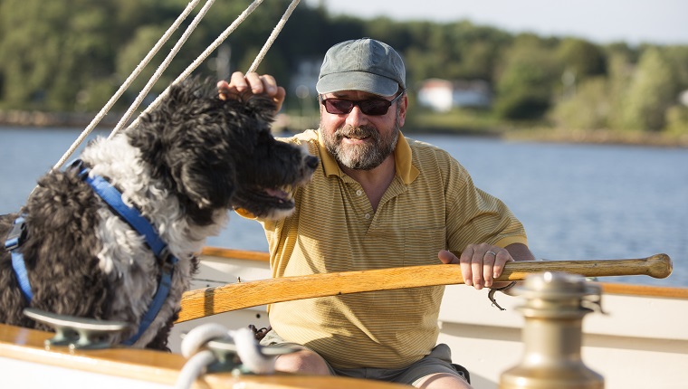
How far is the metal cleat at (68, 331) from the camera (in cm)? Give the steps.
Edge pixels: (23, 311), (127, 327)
Physical span: about 31.4 cm
Apparent span = sqrt((127 - 23)^2 + (327 - 311)^2) = 105 px
Focal length: about 920 px
Depth = focal length * physical span / apparent span = 920 * 31.4 / 105 = 275.1 cm
